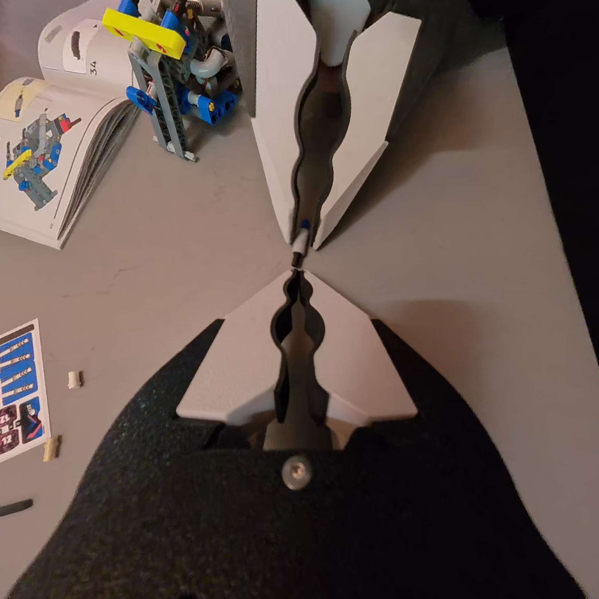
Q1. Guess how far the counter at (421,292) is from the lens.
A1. about 0.144 m

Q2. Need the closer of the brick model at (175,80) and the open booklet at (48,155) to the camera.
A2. the brick model

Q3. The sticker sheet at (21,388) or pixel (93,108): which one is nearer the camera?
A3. the sticker sheet at (21,388)

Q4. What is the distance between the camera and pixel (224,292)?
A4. about 0.159 m

